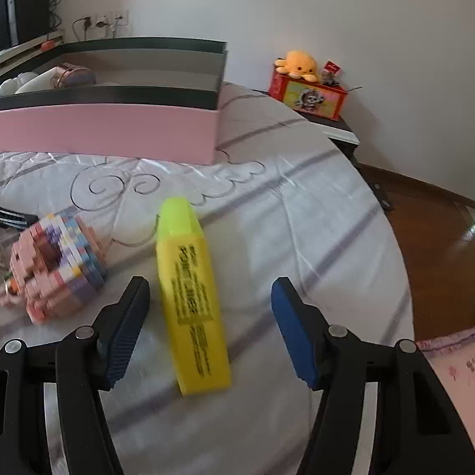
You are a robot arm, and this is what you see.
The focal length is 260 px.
Input: Range to the yellow highlighter at (191, 307), in cm?
Output: 10.4
Input: Distance, the yellow plush at (298, 64) to the yellow highlighter at (191, 307), in cm?
Output: 112.5
Input: Set the gripper width for the yellow highlighter at (191, 307): how wide is it, in cm?
Output: 2.4
